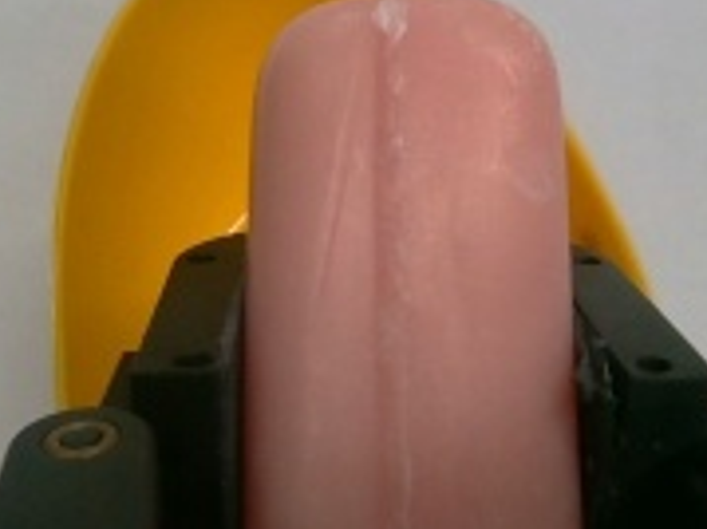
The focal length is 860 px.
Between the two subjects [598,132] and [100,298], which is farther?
[598,132]

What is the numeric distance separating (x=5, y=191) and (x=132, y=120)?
0.202ft

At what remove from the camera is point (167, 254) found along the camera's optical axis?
12.5 centimetres

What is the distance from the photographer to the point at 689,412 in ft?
0.233

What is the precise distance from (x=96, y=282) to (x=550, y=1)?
0.118 metres

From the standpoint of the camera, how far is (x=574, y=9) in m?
0.182

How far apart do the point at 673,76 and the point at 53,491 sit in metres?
0.155

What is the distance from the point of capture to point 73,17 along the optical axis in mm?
177

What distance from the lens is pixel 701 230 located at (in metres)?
0.171

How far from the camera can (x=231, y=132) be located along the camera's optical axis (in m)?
0.131

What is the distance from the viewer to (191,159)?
12.7 cm

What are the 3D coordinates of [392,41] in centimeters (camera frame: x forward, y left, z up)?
(7.1, -0.3, 1.8)

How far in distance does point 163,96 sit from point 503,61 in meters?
0.061

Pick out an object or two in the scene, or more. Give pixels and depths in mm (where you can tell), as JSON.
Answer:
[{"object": "pink sausage", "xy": [412, 345]}, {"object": "yellow bowl", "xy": [108, 230], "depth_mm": 113}]

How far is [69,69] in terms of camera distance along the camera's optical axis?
174 mm

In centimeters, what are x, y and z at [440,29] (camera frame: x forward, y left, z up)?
(7.3, -0.7, 1.9)
